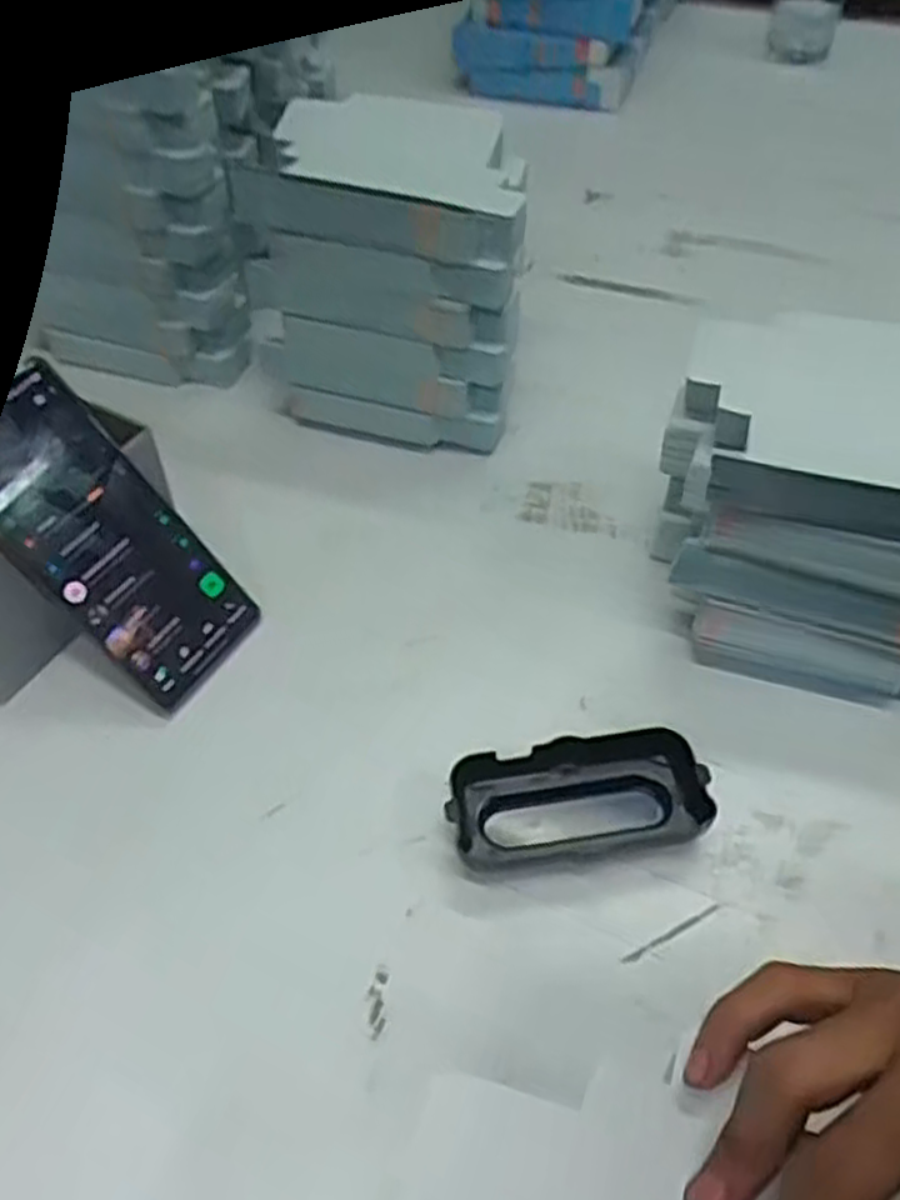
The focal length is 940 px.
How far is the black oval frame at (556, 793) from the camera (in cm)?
41.3
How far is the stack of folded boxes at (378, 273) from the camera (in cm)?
57.2
